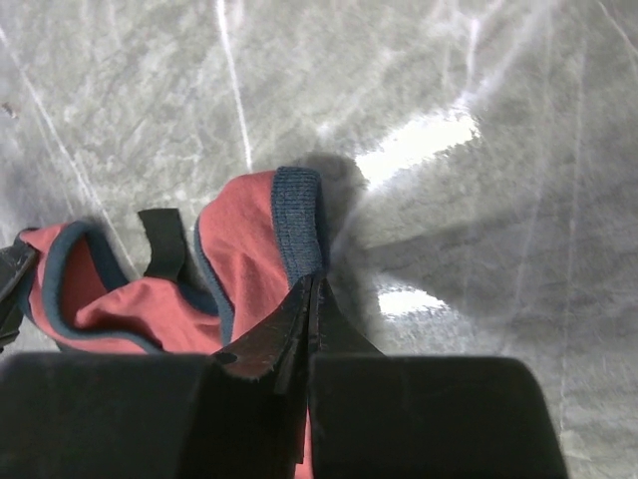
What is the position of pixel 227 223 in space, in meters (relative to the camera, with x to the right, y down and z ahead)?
(-0.042, -0.006, 0.166)

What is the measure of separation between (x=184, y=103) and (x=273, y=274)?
0.308ft

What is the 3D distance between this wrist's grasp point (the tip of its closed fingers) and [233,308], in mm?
55

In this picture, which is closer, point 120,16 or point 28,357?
point 28,357

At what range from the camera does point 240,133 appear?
172 millimetres

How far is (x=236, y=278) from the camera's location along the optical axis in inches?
6.92

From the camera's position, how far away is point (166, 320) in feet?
0.77

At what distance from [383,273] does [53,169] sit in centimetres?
26.9

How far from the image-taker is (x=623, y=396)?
4.66 inches

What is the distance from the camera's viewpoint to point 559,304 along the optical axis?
0.395 ft

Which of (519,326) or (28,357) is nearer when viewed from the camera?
(28,357)

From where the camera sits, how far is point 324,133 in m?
0.15

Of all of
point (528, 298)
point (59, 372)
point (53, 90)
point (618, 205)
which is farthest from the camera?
point (53, 90)

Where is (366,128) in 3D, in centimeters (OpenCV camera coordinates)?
(1.4, -3.9, 13.8)

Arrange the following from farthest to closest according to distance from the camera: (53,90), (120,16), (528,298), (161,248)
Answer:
(53,90) → (161,248) → (120,16) → (528,298)

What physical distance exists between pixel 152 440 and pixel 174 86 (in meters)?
0.19

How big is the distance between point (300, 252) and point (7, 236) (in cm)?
39.5

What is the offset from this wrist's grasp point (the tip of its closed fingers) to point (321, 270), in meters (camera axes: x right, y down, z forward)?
(0.003, -0.005, 0.006)

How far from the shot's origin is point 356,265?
0.522 ft

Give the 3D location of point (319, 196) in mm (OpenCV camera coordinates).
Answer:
(-3, -16, 152)

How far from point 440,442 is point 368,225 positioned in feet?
0.40

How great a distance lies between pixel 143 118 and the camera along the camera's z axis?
0.21 meters

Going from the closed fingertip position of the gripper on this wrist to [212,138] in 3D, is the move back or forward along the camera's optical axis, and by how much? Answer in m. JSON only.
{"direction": "forward", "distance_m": 0.033}

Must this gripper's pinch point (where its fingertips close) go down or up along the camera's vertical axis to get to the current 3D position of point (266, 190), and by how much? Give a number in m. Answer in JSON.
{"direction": "up", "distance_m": 0.037}

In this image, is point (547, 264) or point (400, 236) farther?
point (400, 236)

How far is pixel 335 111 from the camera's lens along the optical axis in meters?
0.14
